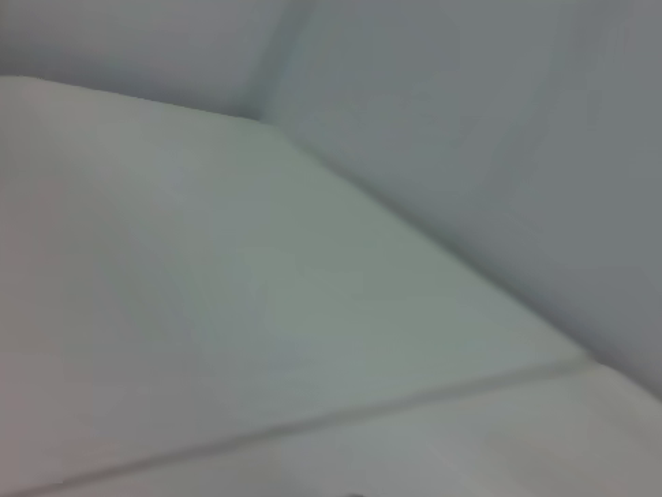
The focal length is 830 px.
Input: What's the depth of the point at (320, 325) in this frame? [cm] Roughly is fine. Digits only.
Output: 65
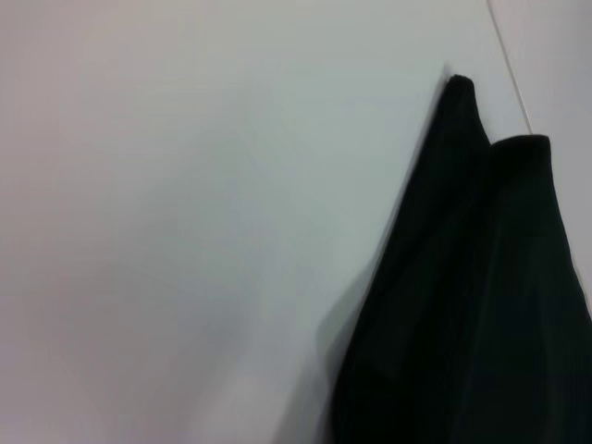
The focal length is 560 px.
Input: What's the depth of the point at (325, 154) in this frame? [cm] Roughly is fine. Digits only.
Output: 20
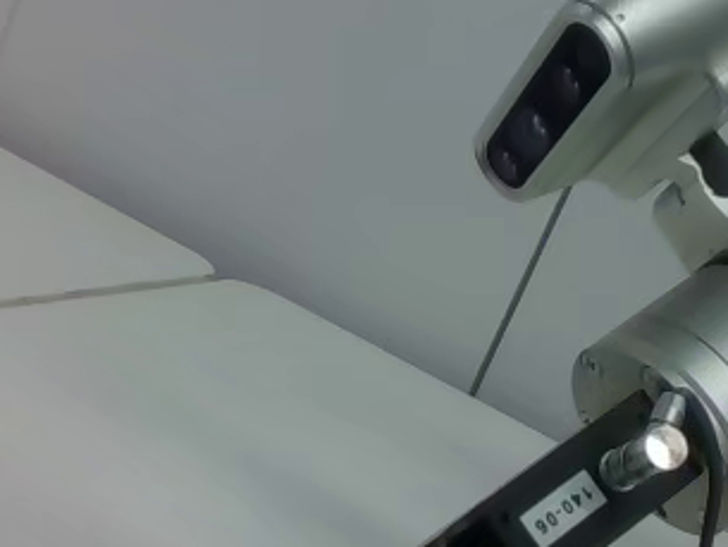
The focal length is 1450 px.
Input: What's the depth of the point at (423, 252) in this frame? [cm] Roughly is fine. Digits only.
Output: 86
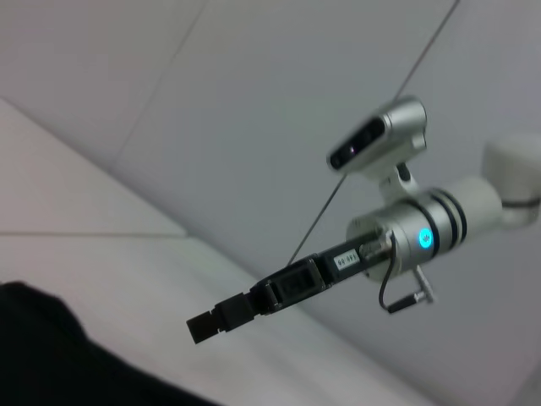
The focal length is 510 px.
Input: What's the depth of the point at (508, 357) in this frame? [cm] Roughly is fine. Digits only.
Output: 75
